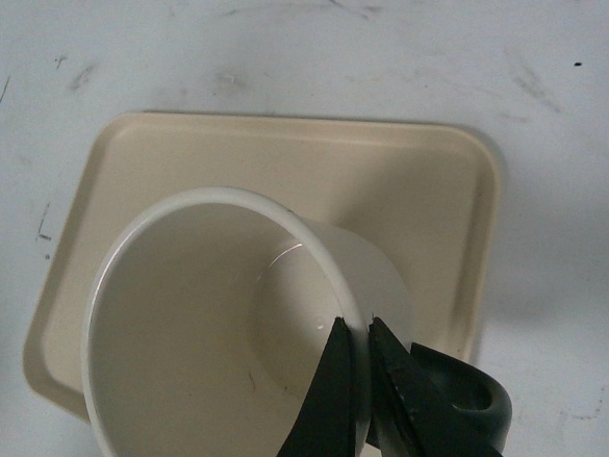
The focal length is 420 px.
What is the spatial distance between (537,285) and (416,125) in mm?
105

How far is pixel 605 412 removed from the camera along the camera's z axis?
177mm

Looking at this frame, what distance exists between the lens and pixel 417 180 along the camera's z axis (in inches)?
9.17

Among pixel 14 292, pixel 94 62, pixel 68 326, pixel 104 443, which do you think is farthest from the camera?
pixel 94 62

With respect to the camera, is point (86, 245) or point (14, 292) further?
point (14, 292)

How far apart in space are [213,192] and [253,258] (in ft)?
0.251

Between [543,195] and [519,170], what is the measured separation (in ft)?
0.058

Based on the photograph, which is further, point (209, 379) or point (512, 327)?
point (512, 327)

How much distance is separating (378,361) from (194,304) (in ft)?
0.328

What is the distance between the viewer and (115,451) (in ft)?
0.382

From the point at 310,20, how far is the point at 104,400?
27.5cm

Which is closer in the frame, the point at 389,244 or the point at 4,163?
the point at 389,244

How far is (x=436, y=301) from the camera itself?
8.42 inches

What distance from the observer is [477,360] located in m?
0.202

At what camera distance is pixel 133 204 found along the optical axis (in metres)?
0.320

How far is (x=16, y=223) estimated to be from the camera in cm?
37.7

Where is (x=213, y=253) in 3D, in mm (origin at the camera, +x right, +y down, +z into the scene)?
(-34, 9, 156)

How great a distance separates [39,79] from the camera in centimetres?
42.3

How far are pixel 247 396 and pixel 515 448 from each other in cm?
12.6

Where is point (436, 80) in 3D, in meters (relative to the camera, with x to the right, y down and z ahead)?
(0.079, -0.088, 0.247)

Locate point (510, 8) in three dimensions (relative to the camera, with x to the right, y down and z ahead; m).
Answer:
(0.120, -0.128, 0.240)

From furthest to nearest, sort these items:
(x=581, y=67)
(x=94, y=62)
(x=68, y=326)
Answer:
(x=94, y=62), (x=68, y=326), (x=581, y=67)

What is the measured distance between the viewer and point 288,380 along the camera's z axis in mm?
181
